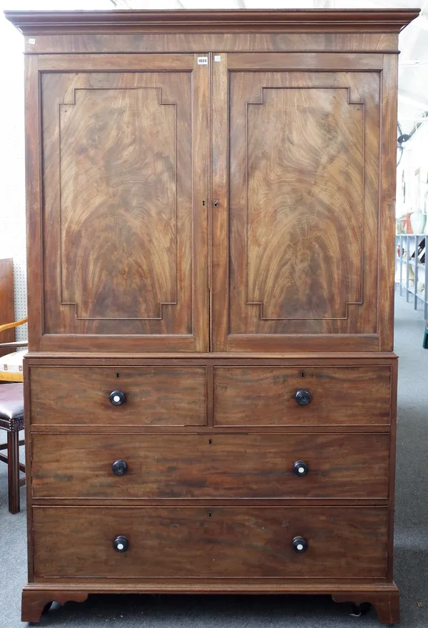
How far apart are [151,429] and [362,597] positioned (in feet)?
3.06

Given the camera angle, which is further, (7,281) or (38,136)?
(7,281)

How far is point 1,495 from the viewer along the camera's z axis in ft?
10.5

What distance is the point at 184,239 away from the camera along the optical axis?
2.07 meters

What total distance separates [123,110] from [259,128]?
46 cm

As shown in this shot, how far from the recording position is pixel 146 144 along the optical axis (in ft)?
6.70

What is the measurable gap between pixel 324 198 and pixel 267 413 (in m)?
0.75

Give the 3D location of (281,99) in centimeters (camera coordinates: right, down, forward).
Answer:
(22, -71, 202)

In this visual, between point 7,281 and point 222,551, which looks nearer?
point 222,551

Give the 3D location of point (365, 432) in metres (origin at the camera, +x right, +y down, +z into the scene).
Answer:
(0.52, 0.41, 2.10)

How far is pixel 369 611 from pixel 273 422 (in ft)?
2.65

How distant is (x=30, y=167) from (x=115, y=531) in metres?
1.27

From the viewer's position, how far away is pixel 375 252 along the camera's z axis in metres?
2.07

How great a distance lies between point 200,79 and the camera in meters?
2.00

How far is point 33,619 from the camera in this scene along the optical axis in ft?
6.91

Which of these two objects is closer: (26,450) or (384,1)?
(26,450)

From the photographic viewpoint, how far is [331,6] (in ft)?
18.4

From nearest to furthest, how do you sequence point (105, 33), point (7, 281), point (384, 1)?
point (105, 33) < point (7, 281) < point (384, 1)

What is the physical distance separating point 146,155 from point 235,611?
1.64m

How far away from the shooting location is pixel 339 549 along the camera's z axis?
2.12 m

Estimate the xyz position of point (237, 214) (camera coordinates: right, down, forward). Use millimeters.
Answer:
(80, -336, 2057)

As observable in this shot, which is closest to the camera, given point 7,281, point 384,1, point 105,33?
point 105,33

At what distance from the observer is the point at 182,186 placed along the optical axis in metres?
2.05
